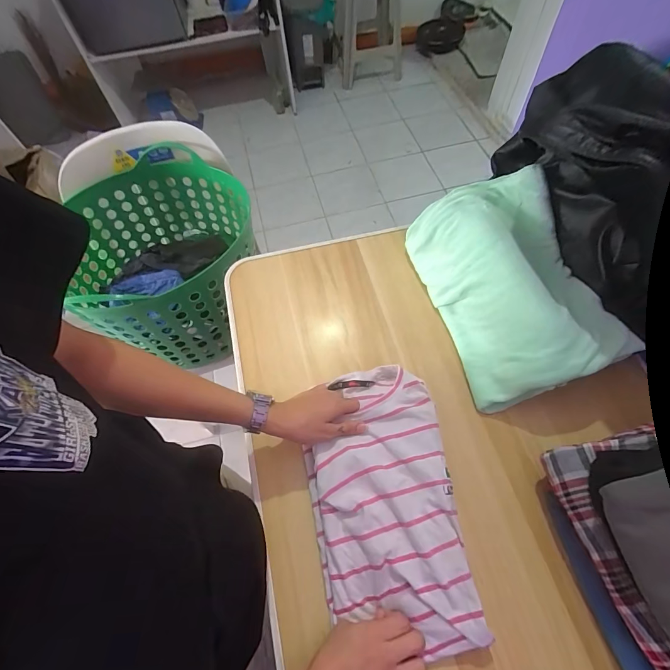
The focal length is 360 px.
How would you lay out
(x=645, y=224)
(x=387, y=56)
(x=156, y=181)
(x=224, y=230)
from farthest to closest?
(x=387, y=56) → (x=224, y=230) → (x=156, y=181) → (x=645, y=224)

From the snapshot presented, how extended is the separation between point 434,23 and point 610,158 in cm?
201.6

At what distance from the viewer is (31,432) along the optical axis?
167 millimetres

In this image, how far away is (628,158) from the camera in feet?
1.130

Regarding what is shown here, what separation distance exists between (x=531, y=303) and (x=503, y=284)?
0.146 feet

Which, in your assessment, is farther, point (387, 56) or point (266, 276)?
point (387, 56)

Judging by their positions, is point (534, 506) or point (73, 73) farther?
point (73, 73)

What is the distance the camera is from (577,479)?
0.388 m

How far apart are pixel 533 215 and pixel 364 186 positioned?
129.5 centimetres

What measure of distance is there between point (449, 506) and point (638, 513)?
0.555 feet

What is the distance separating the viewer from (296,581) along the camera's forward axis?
0.425 metres

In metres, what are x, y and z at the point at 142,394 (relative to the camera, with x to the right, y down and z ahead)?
(-0.186, 0.057, 0.350)

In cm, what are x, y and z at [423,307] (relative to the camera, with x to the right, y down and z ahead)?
(14.1, -4.5, 57.8)

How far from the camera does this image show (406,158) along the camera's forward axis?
1.758 m

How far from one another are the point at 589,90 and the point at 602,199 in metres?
0.152

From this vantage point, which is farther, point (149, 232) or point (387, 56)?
point (387, 56)

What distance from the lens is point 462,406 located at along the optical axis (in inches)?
19.88

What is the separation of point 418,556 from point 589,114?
0.489 meters

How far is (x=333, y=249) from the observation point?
0.631 meters

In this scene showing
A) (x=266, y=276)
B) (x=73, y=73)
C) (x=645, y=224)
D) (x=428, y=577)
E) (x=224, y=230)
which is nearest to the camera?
(x=428, y=577)

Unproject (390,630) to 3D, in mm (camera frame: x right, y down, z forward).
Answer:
(55, 294, 360)

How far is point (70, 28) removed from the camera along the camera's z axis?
164.7 cm

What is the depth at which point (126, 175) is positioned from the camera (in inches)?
33.57
